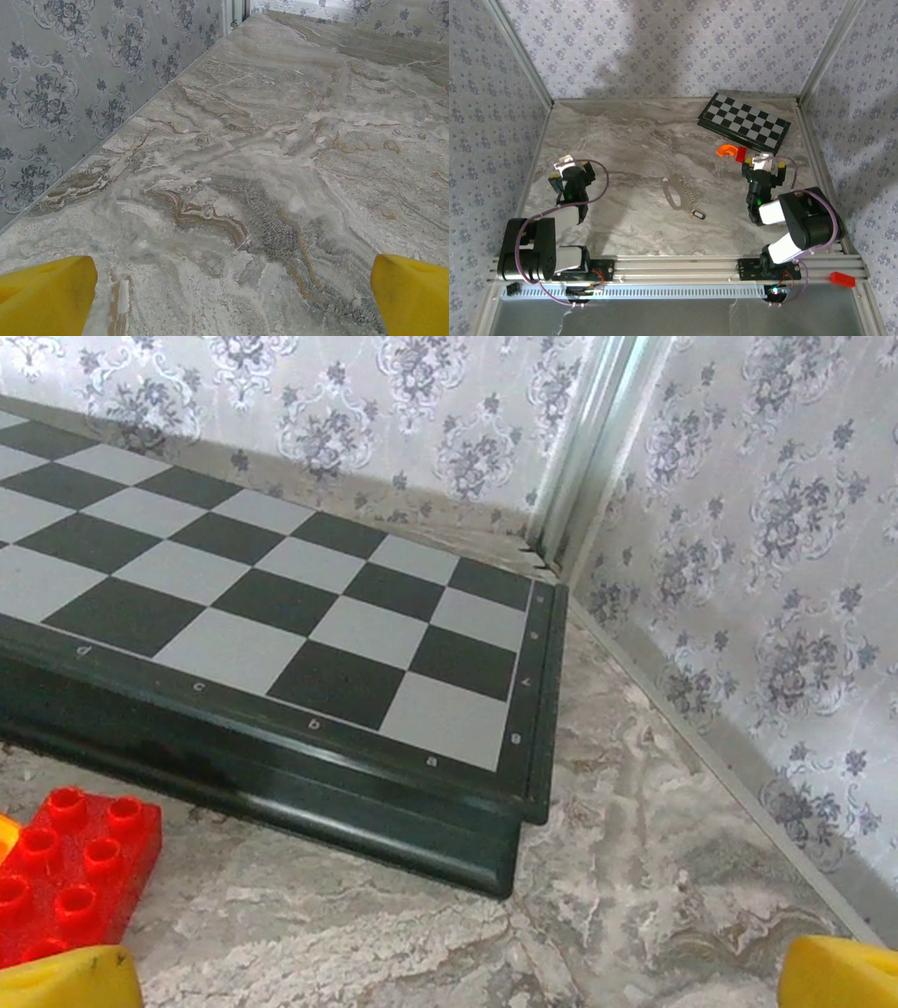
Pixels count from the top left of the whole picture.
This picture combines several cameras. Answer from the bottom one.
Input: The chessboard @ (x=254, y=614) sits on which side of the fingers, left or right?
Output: The answer is left.
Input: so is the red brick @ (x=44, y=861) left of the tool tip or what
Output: yes
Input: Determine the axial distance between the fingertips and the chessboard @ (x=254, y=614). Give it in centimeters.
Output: Estimated 17.6 centimeters.
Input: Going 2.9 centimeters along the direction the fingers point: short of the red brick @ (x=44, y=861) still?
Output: yes
